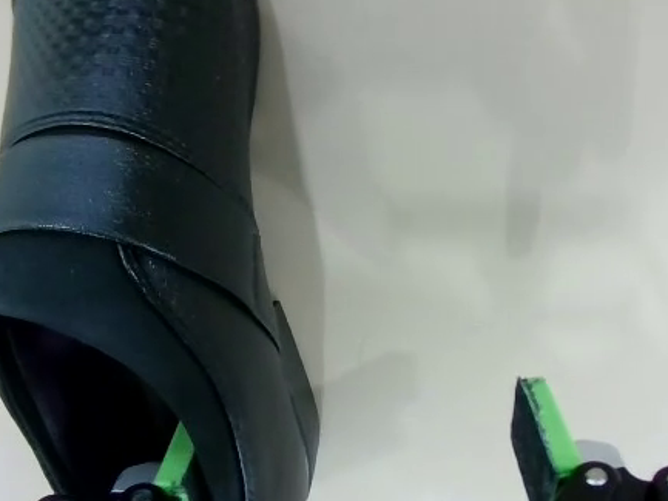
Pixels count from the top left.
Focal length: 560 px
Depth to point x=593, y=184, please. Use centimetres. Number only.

17

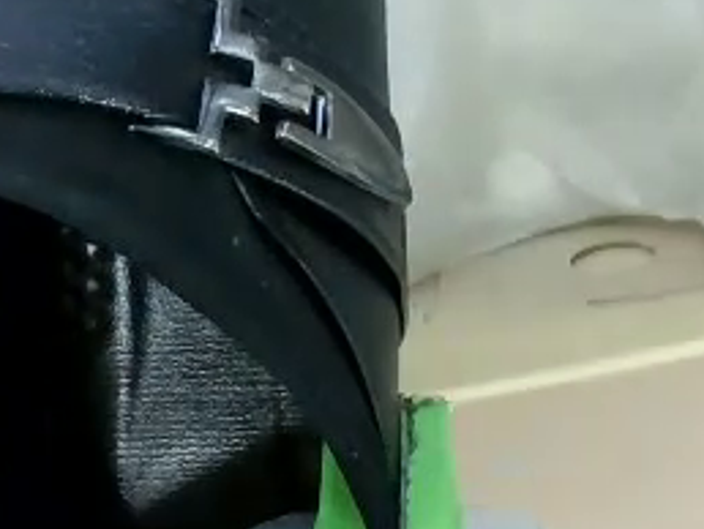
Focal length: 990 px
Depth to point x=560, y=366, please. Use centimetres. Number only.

25

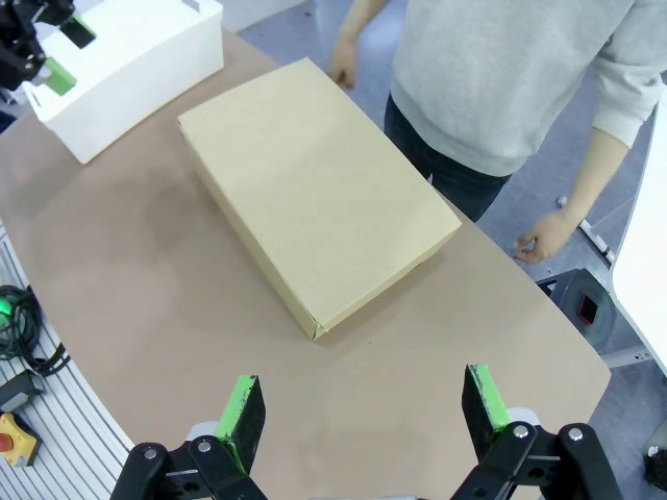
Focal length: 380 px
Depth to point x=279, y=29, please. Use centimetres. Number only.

208

